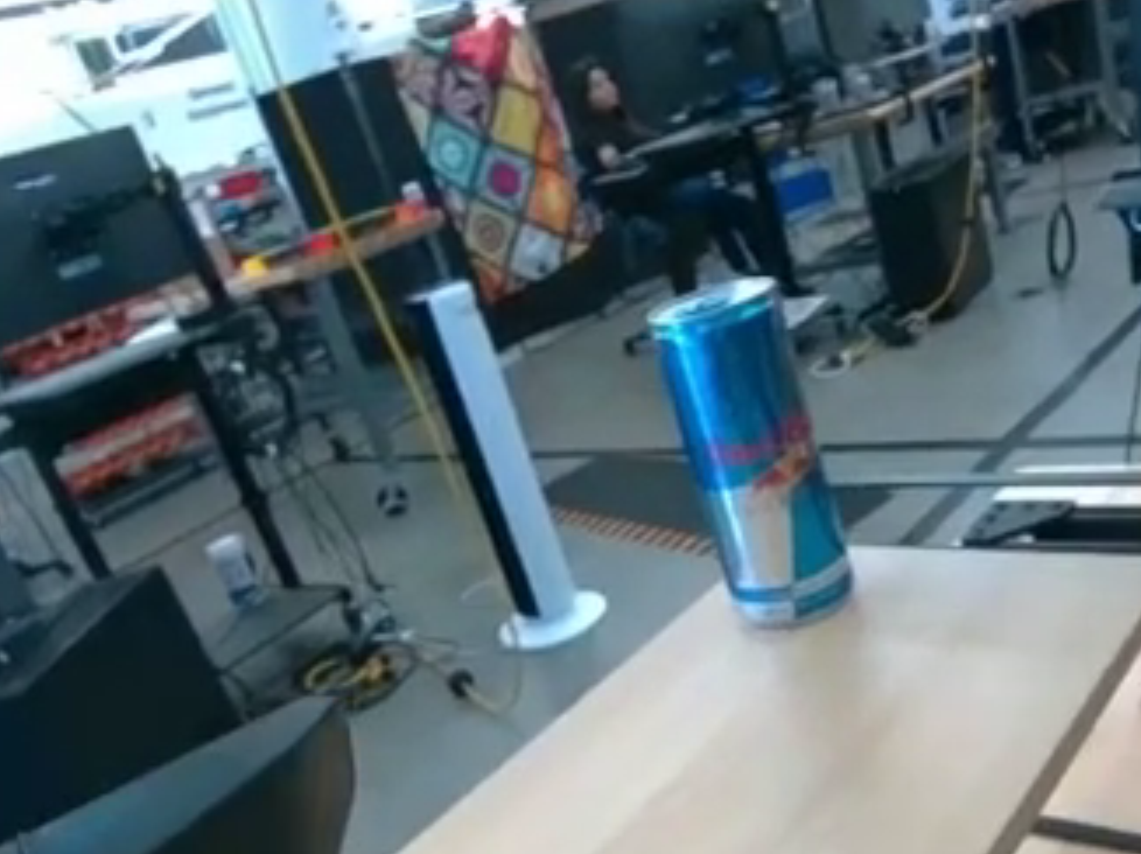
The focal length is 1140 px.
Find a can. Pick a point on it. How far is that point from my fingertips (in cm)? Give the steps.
Where the fingertips would meet: at (762, 752), depth: about 11.0 cm
Can: at (722, 330), depth: about 42.2 cm
Forward = object depth - fingertip depth = 42.2 - 11.0 = 31.2 cm
Right of the fingertips: about 1.4 cm
Down from the fingertips: about -10.2 cm
Straight-line distance = sqrt(forward^2 + right^2 + down^2) = sqrt(31.2^2 + 1.4^2 + (-10.2)^2) = 32.9 cm
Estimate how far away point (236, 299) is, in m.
3.104
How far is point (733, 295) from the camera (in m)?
0.434
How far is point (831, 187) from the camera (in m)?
5.200
